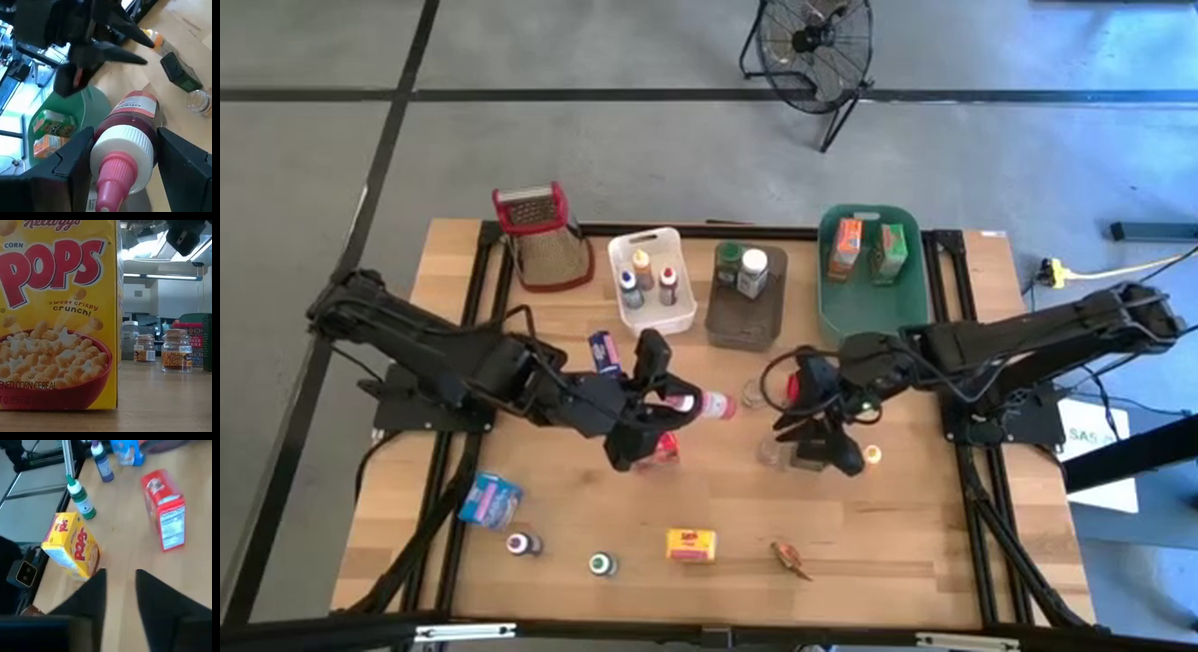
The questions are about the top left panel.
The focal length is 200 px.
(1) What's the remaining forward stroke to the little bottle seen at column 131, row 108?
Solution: 0.7 centimetres
